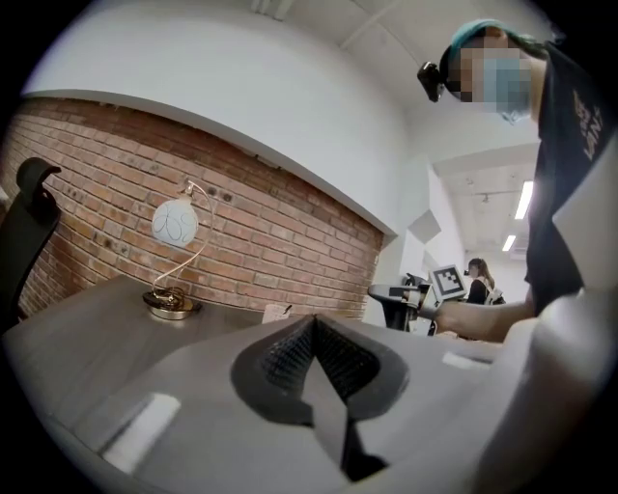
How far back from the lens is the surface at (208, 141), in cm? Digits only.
48.3
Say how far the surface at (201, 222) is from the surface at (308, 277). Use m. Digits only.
0.569
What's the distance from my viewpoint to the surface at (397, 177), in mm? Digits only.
991
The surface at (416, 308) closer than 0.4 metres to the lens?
yes
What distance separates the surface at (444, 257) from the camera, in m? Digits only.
1.738
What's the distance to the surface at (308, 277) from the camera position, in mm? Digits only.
767
